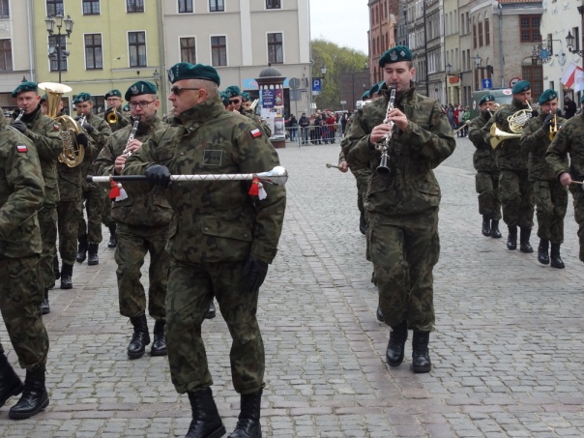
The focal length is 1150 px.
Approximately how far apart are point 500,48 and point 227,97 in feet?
193

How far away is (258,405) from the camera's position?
19.5 feet

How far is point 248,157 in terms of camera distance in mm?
5744

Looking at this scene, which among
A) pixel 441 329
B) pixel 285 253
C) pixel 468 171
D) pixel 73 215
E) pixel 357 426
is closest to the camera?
pixel 357 426

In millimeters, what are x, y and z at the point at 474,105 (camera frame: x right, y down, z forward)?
(9817, -6093, 61904)

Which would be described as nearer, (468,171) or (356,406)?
(356,406)

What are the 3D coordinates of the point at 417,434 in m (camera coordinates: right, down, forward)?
(0.66, 1.13, 6.04)

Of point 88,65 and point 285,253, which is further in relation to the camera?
point 88,65

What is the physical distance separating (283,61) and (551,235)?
2214 inches

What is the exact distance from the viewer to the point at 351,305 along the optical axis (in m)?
10.2

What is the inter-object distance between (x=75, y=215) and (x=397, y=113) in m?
5.04

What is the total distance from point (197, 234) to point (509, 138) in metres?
8.16

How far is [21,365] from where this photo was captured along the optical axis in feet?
21.8

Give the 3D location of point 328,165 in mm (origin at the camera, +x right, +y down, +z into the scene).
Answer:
(445, -652, 14097)

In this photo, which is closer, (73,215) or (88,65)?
(73,215)

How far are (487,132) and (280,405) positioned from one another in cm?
797

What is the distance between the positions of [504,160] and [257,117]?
306 cm

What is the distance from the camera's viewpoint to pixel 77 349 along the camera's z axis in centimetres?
846

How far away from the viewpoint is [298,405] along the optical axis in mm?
6689

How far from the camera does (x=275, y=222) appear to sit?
5.70 metres

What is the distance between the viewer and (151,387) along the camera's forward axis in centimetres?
721

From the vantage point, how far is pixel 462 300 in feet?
33.9

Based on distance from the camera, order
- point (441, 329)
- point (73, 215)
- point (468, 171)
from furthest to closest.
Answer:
point (468, 171) → point (73, 215) → point (441, 329)
